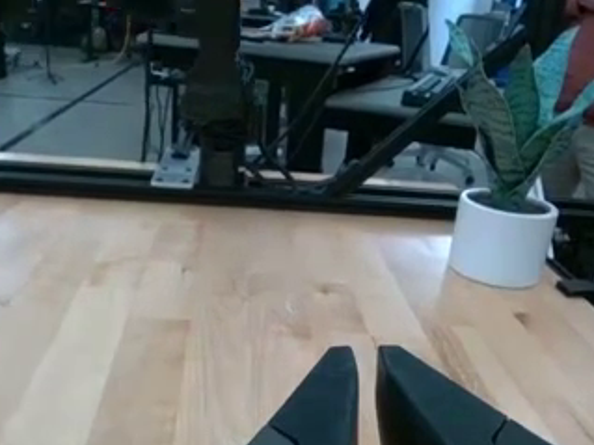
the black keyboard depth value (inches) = 53
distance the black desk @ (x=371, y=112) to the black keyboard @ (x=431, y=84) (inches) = 8
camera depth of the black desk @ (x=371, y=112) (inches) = 49
